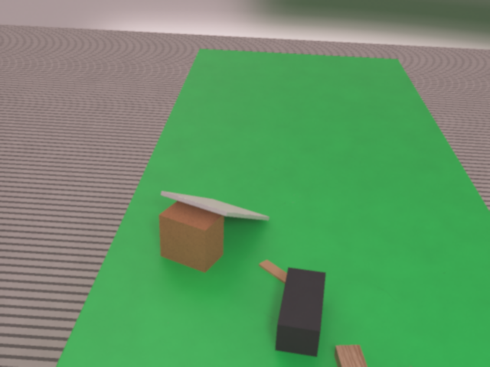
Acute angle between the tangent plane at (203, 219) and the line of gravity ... 90°
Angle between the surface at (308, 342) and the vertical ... 0°
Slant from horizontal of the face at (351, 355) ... 0°
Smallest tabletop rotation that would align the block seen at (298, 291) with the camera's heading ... 9°
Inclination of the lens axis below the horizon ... 29°
